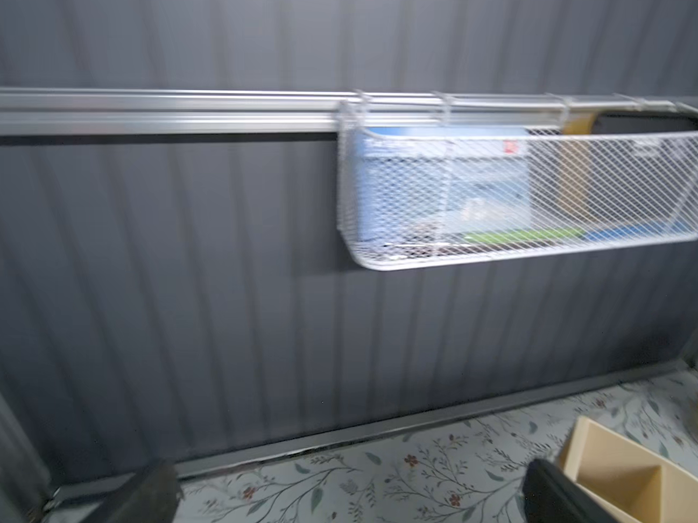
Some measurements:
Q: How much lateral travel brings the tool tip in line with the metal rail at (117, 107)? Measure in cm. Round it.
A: Best guess: 19 cm left.
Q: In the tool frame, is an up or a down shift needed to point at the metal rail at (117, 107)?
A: Move the gripper up.
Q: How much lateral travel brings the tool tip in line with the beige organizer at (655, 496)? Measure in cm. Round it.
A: Best guess: 21 cm right.
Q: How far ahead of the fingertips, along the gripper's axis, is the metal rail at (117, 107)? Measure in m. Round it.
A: Approx. 0.27 m.
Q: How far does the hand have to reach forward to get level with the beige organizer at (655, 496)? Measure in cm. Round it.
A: Approx. 9 cm.
